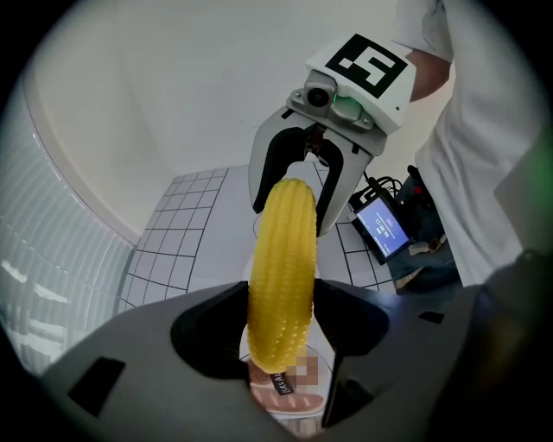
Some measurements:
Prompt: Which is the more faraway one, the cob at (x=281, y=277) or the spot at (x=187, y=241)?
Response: the spot at (x=187, y=241)

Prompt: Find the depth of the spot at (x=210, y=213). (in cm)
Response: about 30 cm

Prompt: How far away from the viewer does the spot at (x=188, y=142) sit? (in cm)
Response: about 33 cm

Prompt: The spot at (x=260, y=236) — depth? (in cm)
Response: about 9 cm

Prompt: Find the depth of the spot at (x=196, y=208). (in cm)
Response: about 31 cm

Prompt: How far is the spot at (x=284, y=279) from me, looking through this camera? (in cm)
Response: about 7 cm

